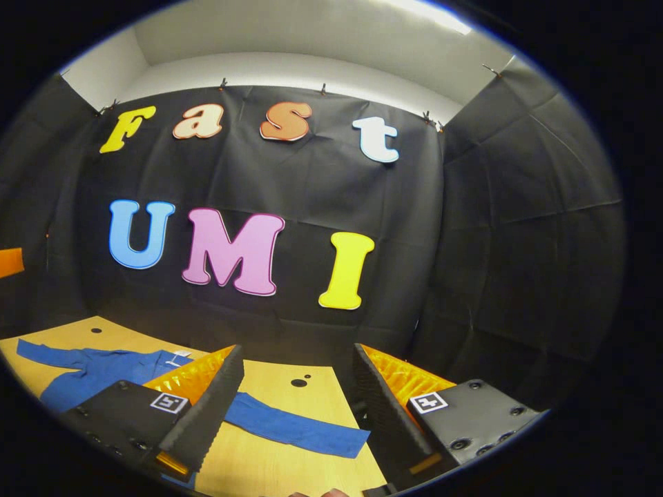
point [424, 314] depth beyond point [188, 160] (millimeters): 180
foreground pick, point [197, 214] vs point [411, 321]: point [197, 214]
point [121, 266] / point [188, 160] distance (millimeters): 562
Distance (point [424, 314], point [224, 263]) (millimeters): 819
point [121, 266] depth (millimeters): 583
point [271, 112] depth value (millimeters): 737
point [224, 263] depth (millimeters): 697
